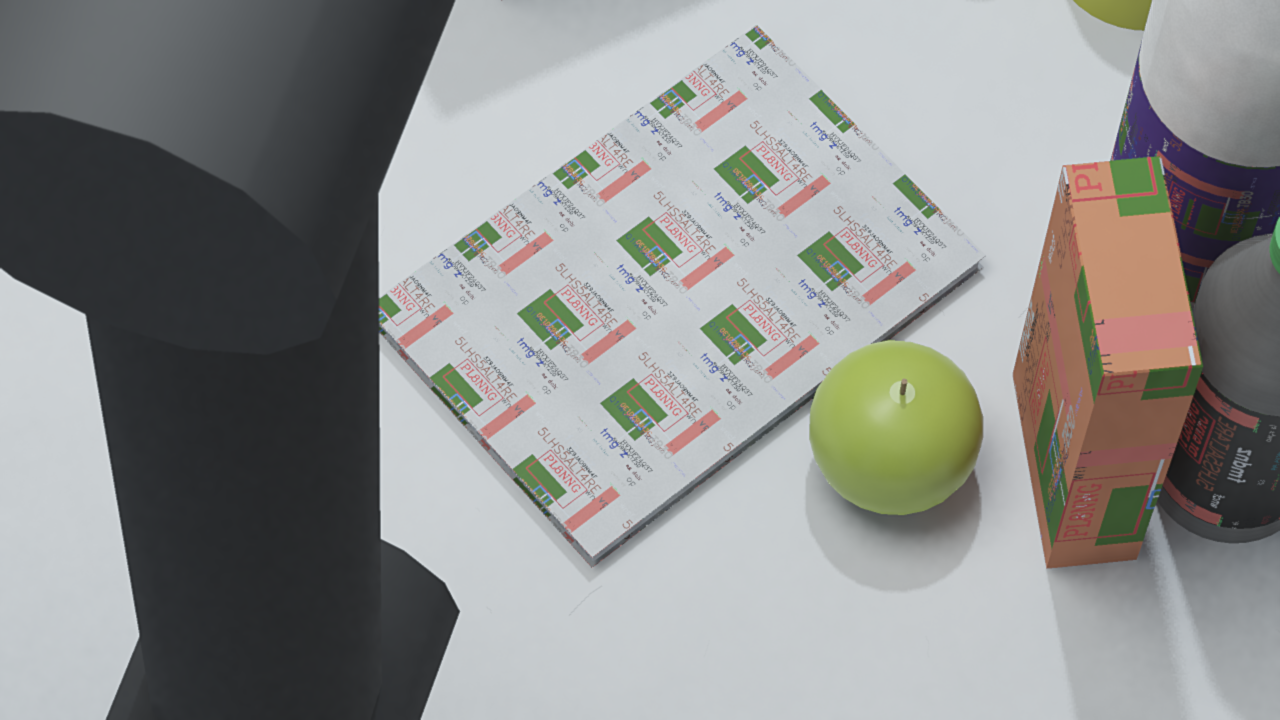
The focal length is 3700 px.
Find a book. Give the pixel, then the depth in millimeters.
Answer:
(673,292), 1546 millimeters

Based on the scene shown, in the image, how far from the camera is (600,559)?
1.503 metres

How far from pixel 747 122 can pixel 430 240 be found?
0.145m

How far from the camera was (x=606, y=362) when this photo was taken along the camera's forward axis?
1531 mm

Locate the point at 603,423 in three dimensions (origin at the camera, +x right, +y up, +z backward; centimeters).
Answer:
(-1.5, -2.6, -151.9)

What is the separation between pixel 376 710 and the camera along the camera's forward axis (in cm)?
126.2

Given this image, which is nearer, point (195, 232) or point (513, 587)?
point (195, 232)

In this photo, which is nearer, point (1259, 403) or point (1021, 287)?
point (1259, 403)

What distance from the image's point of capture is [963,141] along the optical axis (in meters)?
1.594

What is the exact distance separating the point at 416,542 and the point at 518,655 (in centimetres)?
6.5

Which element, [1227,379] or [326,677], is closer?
[326,677]

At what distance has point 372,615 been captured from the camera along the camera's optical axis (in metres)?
1.182

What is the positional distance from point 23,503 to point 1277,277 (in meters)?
0.517

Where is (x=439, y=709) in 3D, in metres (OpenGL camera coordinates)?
(-0.080, -0.139, -1.475)

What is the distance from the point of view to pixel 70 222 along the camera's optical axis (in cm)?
85.4

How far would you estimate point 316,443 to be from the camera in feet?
3.311

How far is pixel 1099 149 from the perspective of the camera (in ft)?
5.227

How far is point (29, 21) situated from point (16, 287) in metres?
0.741
